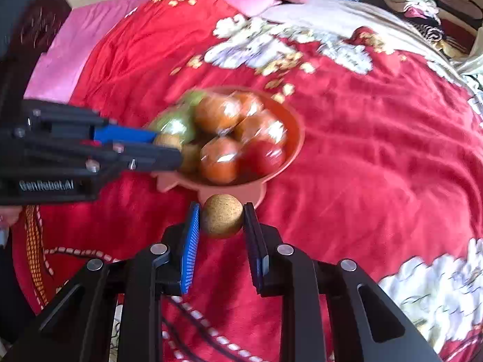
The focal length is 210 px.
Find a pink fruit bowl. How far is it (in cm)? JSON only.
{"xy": [247, 191], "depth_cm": 14.7}
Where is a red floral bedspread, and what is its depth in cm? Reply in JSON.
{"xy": [393, 177], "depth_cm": 14.4}
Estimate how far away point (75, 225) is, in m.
0.167
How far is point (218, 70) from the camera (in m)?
0.295
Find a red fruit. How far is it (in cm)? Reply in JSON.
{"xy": [262, 157], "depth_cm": 15.1}
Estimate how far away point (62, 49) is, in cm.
32.5
